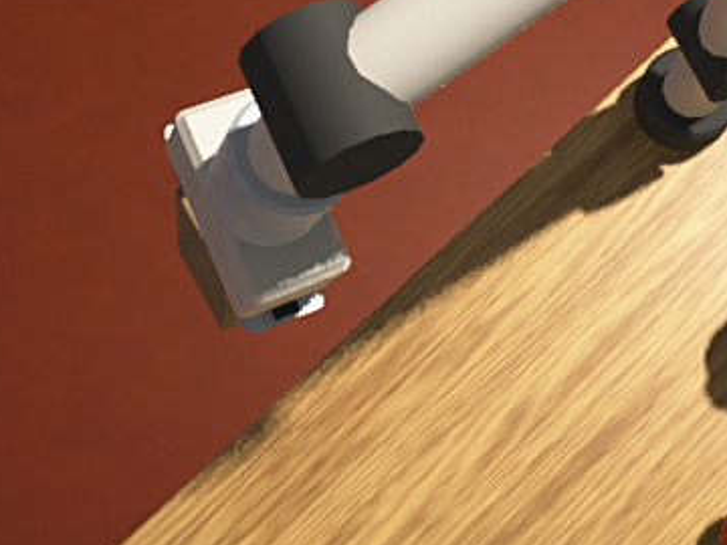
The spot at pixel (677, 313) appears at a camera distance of 0.908 m.
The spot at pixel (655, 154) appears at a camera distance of 0.938 m.
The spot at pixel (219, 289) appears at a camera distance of 0.765 m.
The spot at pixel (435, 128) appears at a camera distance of 1.822 m.
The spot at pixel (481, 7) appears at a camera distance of 0.479 m.
